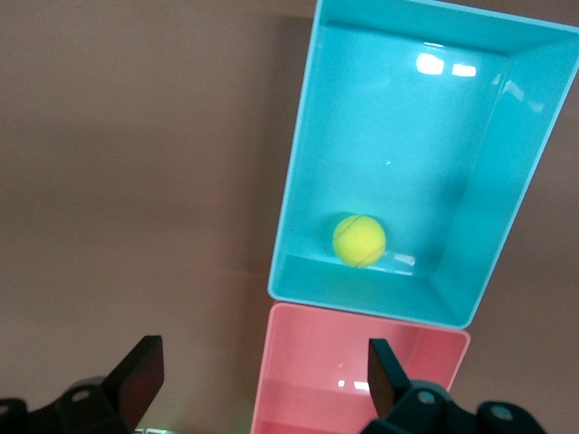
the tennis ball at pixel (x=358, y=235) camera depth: 16.5 inches
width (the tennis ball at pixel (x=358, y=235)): 2.5 inches
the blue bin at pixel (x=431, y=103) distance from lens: 16.5 inches
